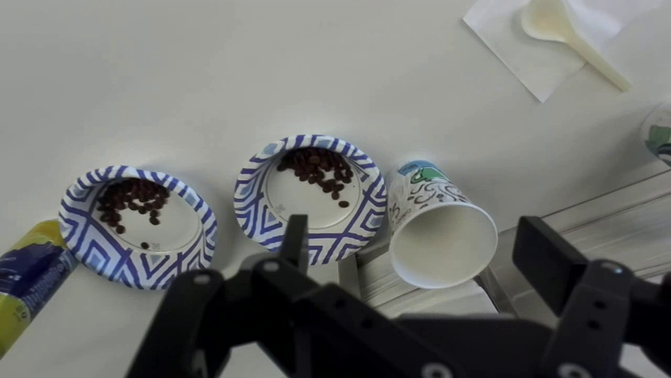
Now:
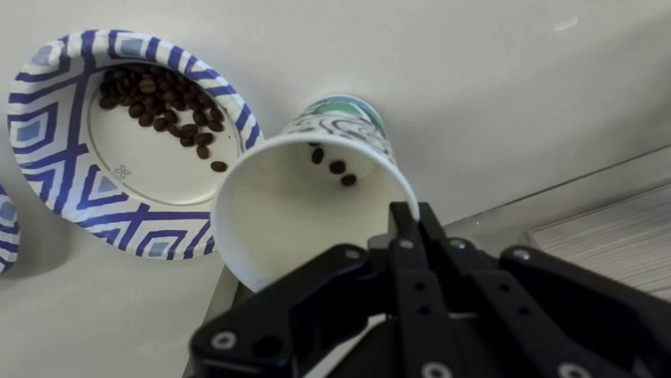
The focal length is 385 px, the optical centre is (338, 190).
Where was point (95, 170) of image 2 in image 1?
[265, 208]
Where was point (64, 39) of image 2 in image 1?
[285, 139]
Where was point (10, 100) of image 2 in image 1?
[242, 172]
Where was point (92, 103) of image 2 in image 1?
[273, 167]
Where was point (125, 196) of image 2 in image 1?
[280, 224]
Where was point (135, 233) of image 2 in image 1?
hidden
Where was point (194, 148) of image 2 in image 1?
[330, 193]
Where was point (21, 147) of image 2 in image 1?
[240, 198]
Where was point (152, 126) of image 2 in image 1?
[307, 180]
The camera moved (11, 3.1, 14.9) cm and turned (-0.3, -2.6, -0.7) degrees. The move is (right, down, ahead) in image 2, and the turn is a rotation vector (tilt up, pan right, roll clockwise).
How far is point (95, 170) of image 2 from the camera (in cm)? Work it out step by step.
In image 1: (265, 208)
Lens distortion: small
With the camera's turn undone = (265, 208) rotated by (0.3, 2.6, 0.7) degrees = (283, 205)
Shift in x = 283 - 95 = 188 px
Pixels from centre = 283 - 338 = -55 px
Depth = (focal length · move right - pixels from centre · move ahead) / shift = (385 · 11 - (-55) · 14.9) / 188 = (4235 - (-819.5)) / 188 = 5054.5 / 188 = 26.9 cm
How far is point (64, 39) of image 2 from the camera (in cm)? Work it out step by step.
In image 1: (285, 139)
Lens distortion: small
With the camera's turn undone = (285, 139) rotated by (0.3, 2.6, 0.7) degrees = (303, 137)
Shift in x = 303 - 64 = 239 px
Pixels from centre = 303 - 338 = -35 px
Depth = (focal length · move right - pixels from centre · move ahead) / shift = (385 · 11 - (-35) · 14.9) / 239 = (4235 - (-521.5)) / 239 = 4756.5 / 239 = 19.9 cm
